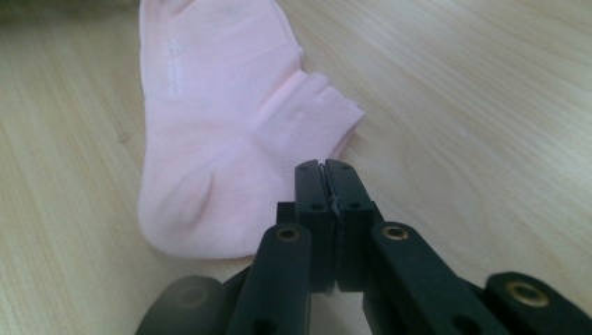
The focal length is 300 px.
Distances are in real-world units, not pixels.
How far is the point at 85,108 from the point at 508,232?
0.663ft

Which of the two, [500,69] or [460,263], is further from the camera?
[500,69]

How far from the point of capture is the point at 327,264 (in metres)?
0.074

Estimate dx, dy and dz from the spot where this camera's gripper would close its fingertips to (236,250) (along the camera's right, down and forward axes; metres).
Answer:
(-0.028, 0.021, -0.013)

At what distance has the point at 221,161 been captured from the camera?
12.0 cm

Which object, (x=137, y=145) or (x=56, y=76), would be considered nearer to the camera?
(x=137, y=145)

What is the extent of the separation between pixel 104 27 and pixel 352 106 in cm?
16.3

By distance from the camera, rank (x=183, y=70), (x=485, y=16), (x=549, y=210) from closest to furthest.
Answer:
(x=549, y=210), (x=183, y=70), (x=485, y=16)

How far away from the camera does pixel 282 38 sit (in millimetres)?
173

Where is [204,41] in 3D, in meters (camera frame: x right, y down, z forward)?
(-0.051, -0.071, 0.171)

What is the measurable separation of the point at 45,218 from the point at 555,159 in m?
0.223

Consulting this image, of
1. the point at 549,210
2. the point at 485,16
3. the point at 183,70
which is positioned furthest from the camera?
the point at 485,16

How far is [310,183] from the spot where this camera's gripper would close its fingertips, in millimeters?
27

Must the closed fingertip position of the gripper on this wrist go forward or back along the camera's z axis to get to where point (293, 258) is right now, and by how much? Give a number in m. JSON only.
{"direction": "back", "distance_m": 0.053}

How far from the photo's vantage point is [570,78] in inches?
6.49

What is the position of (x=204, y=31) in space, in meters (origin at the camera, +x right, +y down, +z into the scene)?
(-0.052, -0.078, 0.174)

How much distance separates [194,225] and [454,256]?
0.319 ft

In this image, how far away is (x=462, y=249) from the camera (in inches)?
4.64

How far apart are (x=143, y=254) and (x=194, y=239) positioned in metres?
0.031

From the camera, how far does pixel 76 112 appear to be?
5.93 inches

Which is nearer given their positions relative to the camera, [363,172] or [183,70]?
[363,172]

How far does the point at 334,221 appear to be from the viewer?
0.245 ft

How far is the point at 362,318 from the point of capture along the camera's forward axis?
0.105 metres

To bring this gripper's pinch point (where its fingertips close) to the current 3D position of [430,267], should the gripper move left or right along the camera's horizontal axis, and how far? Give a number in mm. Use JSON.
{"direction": "right", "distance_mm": 17}

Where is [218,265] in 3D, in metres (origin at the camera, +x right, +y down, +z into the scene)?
(-0.025, 0.032, 0.097)

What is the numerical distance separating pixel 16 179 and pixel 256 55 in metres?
0.125

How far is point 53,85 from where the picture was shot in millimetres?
160
